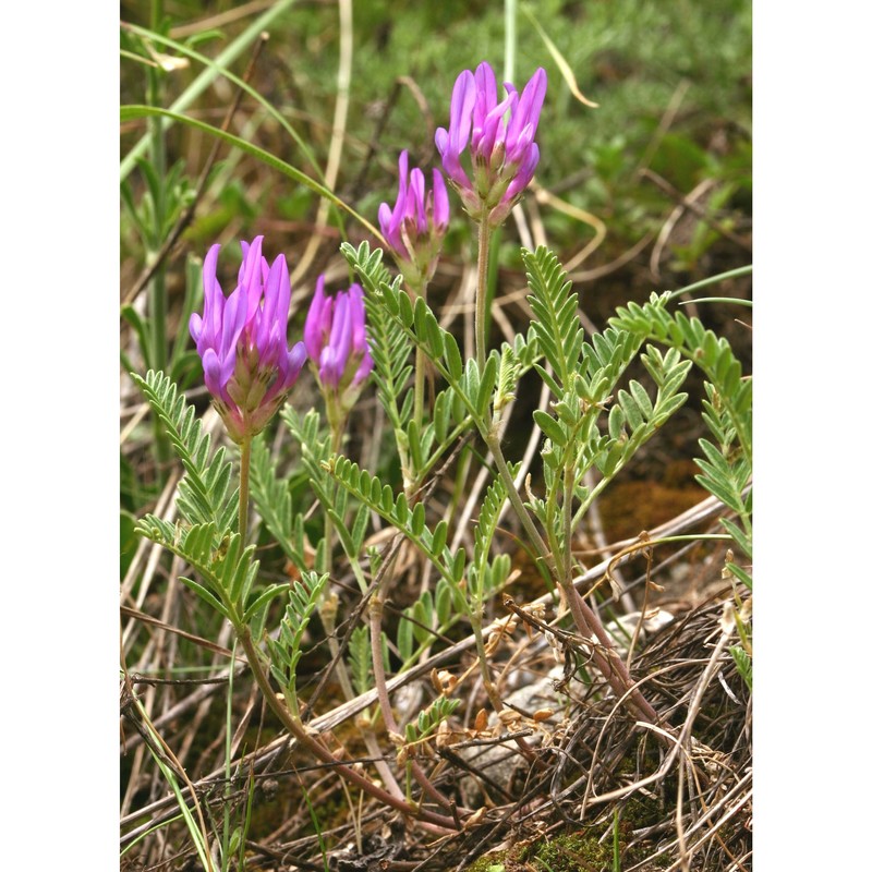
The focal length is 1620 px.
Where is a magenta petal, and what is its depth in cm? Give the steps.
Position in the image: (317, 322)
Opposite edges: (313, 360), (323, 276)
Span in pixels = sqrt((323 - 313)^2 + (360 - 276)^2) = 85 px
Actual span ≈ 1.8 cm
Distance = focal length * actual span / span in pixels = 1620 * 1.8 / 85 = 34.3 cm
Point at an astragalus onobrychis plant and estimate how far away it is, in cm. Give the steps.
Position in the image: (416, 461)
Opposite edges: (209, 859), (542, 74)
Span in pixels = sqrt((542 - 209)^2 + (859 - 74)^2) = 853 px
Actual span ≈ 17.0 cm
Distance = focal length * actual span / span in pixels = 1620 * 17.0 / 853 = 32.3 cm
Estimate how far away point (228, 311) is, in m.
0.296
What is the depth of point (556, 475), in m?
0.302
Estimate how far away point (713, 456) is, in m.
0.303
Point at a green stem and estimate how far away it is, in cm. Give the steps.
Position in the image: (572, 595)
Opposite edges: (483, 434), (651, 722)
Span in pixels = sqrt((651 - 483)^2 + (722 - 434)^2) = 333 px
Actual span ≈ 6.5 cm
Distance = focal length * actual span / span in pixels = 1620 * 6.5 / 333 = 31.6 cm
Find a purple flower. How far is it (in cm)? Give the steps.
Position in the image: (247, 341)
Opposite edges: (245, 243), (247, 437)
Span in pixels = sqrt((247 - 245)^2 + (437 - 243)^2) = 194 px
Actual span ≈ 3.6 cm
Distance = focal length * actual span / span in pixels = 1620 * 3.6 / 194 = 30.1 cm
